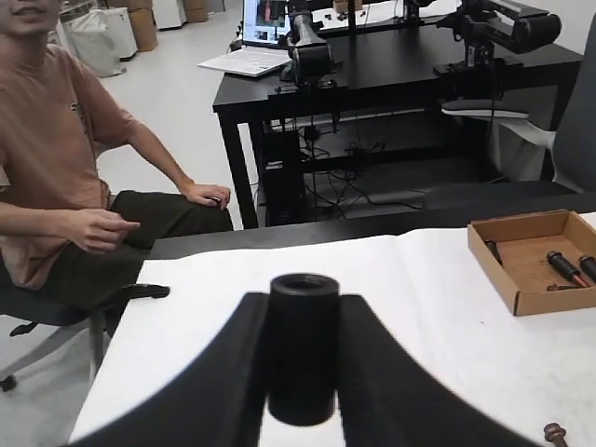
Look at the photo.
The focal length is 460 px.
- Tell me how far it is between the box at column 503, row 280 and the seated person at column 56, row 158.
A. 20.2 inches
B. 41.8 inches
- B
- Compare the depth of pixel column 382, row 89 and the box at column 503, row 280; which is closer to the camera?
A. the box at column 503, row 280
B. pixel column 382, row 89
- A
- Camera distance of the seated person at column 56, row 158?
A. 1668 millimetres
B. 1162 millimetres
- B
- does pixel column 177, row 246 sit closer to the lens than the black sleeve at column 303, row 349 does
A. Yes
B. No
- B
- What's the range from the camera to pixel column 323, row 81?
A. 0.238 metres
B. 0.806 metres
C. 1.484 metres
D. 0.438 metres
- C
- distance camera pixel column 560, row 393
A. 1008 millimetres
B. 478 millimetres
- B
